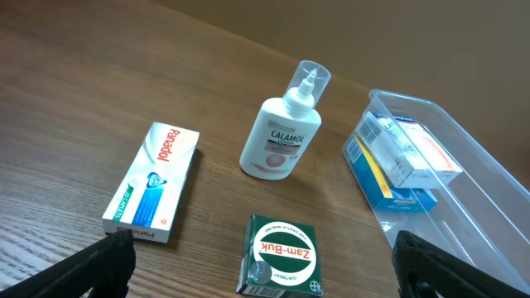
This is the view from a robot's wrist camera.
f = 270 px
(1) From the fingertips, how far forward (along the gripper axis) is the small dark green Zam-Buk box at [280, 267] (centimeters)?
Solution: 8.2 centimetres
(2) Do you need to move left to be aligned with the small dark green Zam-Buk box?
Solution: no
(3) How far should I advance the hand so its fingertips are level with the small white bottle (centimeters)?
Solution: 16.6 centimetres
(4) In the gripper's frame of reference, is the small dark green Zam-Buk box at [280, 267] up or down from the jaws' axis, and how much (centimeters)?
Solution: down: 10.9 centimetres
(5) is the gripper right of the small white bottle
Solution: no
